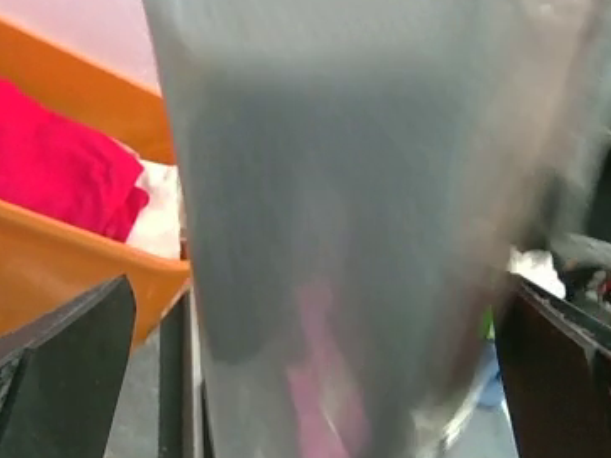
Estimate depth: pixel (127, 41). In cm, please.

Pixel (127, 41) sits about 66.7 cm away.

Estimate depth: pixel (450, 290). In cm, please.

Pixel (450, 290) sits about 12.2 cm away.

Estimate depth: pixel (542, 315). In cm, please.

Pixel (542, 315) sits about 11.5 cm away.

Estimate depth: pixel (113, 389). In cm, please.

Pixel (113, 389) sits about 13.8 cm away.

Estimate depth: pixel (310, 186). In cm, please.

Pixel (310, 186) sits about 10.9 cm away.

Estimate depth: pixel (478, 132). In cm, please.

Pixel (478, 132) sits about 10.6 cm away.

